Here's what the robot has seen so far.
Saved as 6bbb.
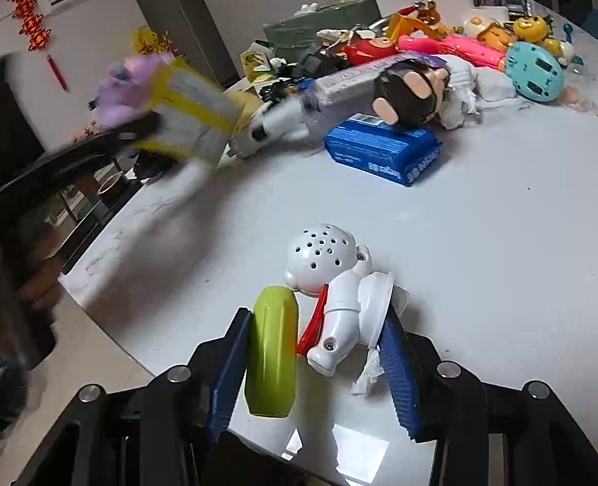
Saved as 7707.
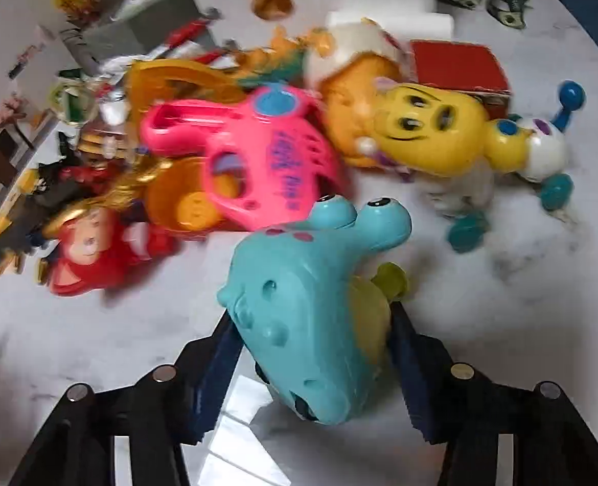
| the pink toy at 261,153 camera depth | 5.5 inches |
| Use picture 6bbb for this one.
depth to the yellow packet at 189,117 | 9.1 inches |
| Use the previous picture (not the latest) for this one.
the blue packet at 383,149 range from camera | 7.6 inches |
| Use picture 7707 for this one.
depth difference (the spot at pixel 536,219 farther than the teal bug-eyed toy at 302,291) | 1.9 inches |
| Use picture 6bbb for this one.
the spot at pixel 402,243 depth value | 6.6 inches |
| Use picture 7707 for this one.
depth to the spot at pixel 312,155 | 5.5 inches |
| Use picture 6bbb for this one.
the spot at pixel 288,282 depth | 5.0 inches |
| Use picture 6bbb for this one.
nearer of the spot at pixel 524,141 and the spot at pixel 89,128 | the spot at pixel 524,141 |
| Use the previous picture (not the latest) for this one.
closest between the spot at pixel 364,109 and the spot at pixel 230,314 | the spot at pixel 230,314 |
